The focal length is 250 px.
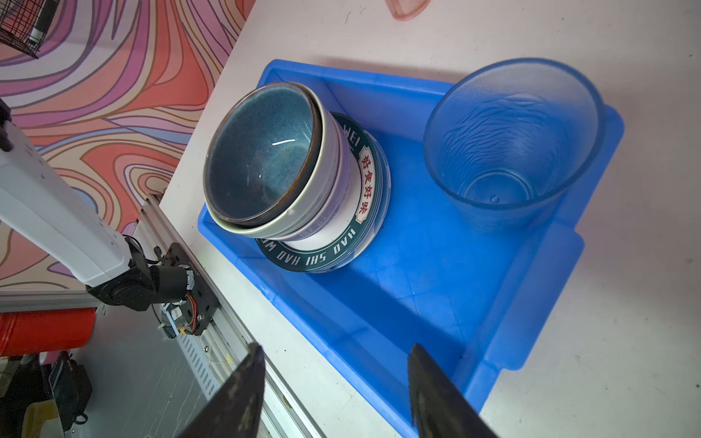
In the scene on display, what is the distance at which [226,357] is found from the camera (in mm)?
395

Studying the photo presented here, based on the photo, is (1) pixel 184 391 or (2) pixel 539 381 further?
(1) pixel 184 391

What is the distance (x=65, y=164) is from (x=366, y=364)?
27.88 inches

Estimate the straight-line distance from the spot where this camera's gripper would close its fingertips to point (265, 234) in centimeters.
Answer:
14.8

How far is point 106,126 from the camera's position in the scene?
0.536 meters

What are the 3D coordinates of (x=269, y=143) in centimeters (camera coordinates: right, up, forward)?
(-8.4, 8.6, 30.5)

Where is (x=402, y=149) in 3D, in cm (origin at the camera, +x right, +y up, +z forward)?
(8.4, 8.1, 31.3)

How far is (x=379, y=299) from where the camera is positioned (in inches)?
11.38

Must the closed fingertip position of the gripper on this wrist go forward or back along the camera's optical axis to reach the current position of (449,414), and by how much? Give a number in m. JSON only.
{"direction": "back", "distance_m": 0.033}

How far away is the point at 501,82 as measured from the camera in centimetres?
14.9

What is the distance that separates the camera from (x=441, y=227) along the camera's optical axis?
0.272 meters

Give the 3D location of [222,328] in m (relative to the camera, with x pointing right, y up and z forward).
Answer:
(-0.193, -0.176, 0.414)

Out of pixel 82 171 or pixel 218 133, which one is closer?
pixel 218 133

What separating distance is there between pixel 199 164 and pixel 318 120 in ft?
1.463

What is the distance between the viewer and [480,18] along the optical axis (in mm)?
303

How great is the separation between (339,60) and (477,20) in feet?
0.654

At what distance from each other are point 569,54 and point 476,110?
182mm

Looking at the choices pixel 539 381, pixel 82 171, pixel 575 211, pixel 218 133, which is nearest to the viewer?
pixel 575 211

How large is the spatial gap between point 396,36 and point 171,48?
518 mm

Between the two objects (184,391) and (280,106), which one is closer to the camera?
(280,106)

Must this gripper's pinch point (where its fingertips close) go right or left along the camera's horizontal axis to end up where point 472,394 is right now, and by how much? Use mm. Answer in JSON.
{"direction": "right", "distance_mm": 88}

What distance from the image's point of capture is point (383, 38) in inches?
14.61

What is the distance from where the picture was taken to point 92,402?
0.566m

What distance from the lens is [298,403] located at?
12.56 inches

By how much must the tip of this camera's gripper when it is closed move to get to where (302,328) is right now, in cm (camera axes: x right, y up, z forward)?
(-3.0, -4.5, 13.1)

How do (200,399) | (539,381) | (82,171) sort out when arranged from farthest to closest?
(82,171), (200,399), (539,381)

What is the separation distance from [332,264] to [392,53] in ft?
0.975
